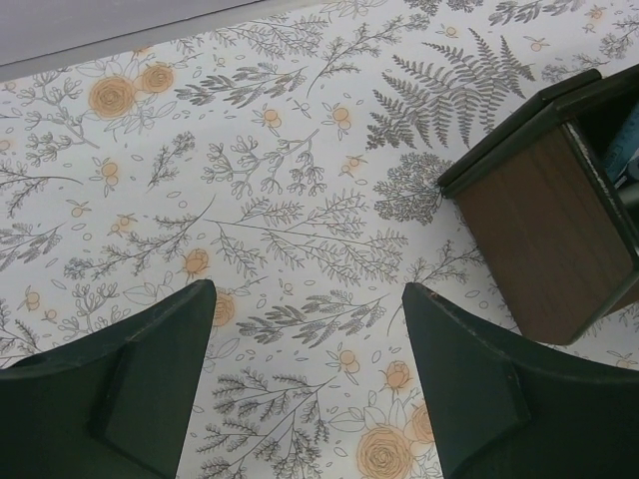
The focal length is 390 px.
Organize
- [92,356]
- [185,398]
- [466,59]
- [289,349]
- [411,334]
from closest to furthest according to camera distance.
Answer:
1. [92,356]
2. [185,398]
3. [411,334]
4. [289,349]
5. [466,59]

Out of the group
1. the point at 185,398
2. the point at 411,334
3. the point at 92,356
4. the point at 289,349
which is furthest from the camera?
the point at 289,349

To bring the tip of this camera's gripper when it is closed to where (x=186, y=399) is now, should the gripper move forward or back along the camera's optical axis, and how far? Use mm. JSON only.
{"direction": "back", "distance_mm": 30}

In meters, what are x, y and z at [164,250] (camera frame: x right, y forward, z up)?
(-0.115, 0.304, -0.006)

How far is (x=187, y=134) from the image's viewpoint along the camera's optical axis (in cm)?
32.2

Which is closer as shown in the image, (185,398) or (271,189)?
(185,398)

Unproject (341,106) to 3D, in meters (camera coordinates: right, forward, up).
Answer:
(0.025, 0.325, 0.114)

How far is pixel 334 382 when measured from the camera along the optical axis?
0.284 meters

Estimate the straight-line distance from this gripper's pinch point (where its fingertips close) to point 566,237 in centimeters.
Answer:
14.4

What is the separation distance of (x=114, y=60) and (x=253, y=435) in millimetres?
329

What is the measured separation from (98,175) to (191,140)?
8.0cm

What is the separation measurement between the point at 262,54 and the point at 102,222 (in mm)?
193

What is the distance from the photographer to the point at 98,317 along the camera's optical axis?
0.295 m

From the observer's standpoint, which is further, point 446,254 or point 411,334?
point 446,254

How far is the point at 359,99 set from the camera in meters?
0.326

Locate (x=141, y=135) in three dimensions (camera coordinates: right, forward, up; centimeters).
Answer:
(-14.1, 32.3, 8.9)

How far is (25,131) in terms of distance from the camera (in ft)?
1.067

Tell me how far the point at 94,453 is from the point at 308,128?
0.286 m

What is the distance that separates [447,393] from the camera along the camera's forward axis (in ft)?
0.342

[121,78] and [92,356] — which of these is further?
[121,78]

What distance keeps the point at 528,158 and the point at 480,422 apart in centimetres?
16.4

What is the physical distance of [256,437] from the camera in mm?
278

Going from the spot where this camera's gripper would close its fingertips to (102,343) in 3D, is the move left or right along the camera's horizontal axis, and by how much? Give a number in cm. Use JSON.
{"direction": "left", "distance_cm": 4.5}

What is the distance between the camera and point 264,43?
33.7 centimetres

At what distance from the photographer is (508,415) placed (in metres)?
0.072

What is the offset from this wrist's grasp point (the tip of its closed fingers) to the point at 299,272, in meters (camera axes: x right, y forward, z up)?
(-0.008, 0.150, -0.005)

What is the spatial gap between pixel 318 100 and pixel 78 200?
0.211 meters
